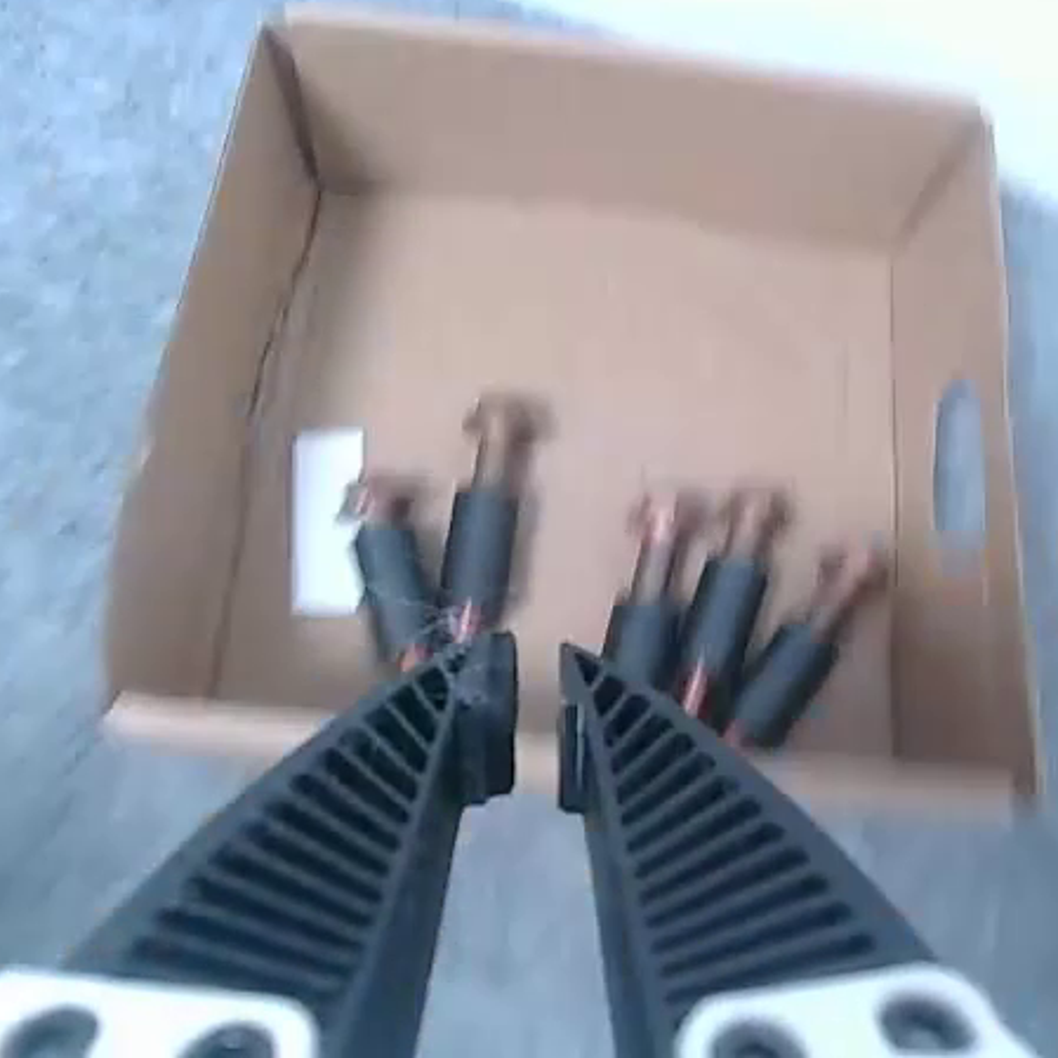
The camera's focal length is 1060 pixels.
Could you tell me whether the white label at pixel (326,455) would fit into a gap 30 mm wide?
Yes

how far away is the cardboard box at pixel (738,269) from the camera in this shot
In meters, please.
~0.335 m

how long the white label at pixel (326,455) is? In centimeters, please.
~5.3 cm

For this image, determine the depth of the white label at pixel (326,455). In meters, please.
~0.300 m

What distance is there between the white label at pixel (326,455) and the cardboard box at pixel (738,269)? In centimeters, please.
~13.9 cm

